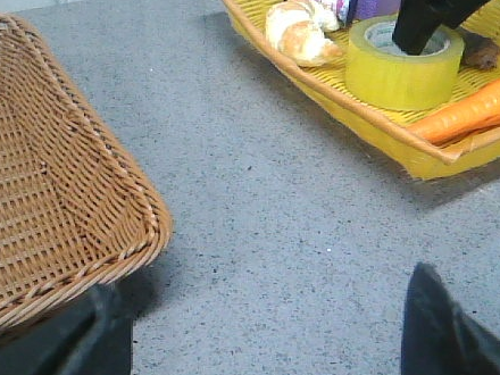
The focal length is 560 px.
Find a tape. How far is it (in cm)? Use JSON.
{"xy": [385, 77], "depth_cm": 51.7}
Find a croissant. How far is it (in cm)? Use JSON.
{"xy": [297, 23], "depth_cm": 56.5}
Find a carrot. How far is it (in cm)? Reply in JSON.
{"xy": [499, 102], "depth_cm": 49.0}
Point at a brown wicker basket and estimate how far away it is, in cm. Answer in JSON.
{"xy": [36, 210], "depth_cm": 40.1}
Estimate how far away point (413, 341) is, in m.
0.11
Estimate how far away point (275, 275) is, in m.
0.39
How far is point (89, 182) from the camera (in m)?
0.39
